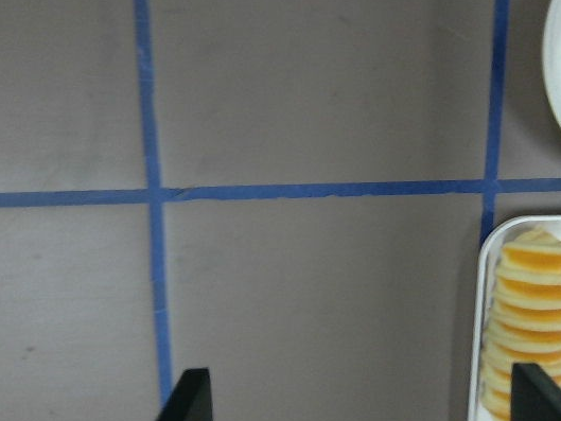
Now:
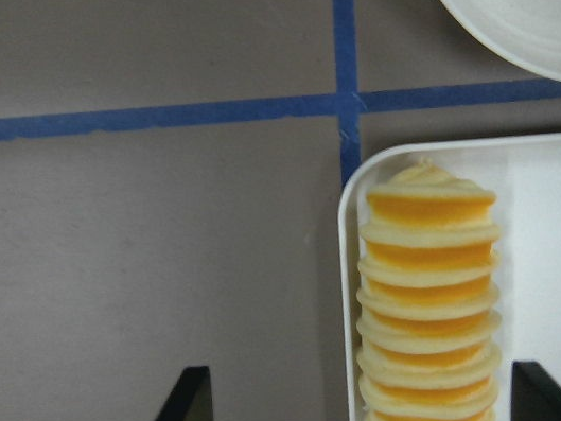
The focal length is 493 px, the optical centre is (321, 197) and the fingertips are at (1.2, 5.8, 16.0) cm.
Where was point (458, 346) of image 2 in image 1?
[556, 349]
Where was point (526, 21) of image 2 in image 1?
out of view
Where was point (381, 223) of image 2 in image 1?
[514, 267]
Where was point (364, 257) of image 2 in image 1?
[498, 288]
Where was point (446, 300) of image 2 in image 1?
[553, 319]
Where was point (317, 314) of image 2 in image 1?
[453, 324]
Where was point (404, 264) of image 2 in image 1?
[528, 294]
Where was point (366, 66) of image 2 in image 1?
[504, 163]
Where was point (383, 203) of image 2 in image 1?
[517, 254]
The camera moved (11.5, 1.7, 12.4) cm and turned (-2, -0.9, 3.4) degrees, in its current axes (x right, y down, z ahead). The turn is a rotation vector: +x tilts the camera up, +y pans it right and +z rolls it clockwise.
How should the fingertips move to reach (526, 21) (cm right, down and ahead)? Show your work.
Match in image 1: out of view, so can't triangulate
Depth ~ 22.3 cm
Right of the camera = (x - centre x) * depth / focal length = (526 - 321) * 22.3 / 493 = 9.3 cm
Down from the camera = (y - centre y) * depth / focal length = (21 - 197) * 22.3 / 493 = -8.0 cm
Offset = (right, down, depth) - fingertips = (9.3, -8.0, 22.3) - (1.2, 5.8, 16.0) = (8.1, -13.8, 6.3) cm
Between the fingers? no
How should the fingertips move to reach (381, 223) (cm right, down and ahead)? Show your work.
Match in image 1: (514, 267)
Lens distortion: small
Without the rotation = (514, 267) rotated by (2, 0.9, -3.4) degrees = (526, 238)
Parallax in x = 526 - 381 = 145 px
Pixels from centre = 526 - 321 = 205 px
Depth = (focal length * move right - pixels from centre * move ahead) / parallax = (493 * 11.5 - 205 * 12.4) / 145 = (5669.5 - 2542) / 145 = 3127.5 / 145 = 21.6 cm
Right of the camera = (x - centre x) * depth / focal length = (381 - 321) * 21.6 / 493 = 2.6 cm
Down from the camera = (y - centre y) * depth / focal length = (223 - 197) * 21.6 / 493 = 1.1 cm
Offset = (right, down, depth) - fingertips = (2.6, 1.1, 21.6) - (1.2, 5.8, 16.0) = (1.4, -4.7, 5.6) cm
Between the fingers? no
